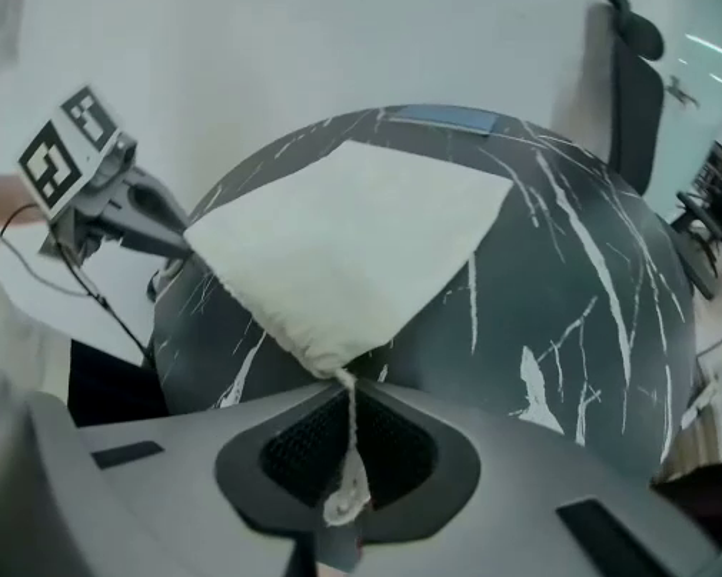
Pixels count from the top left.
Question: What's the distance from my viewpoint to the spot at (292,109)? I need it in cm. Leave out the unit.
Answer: 46.5

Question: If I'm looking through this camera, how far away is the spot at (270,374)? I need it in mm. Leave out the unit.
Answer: 140

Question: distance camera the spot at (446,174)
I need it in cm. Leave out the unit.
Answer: 23.6

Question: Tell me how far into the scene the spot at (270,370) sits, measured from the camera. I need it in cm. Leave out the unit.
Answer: 14.2

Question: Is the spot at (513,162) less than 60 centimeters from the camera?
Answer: Yes

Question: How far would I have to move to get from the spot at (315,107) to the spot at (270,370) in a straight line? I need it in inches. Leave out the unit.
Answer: 25.5

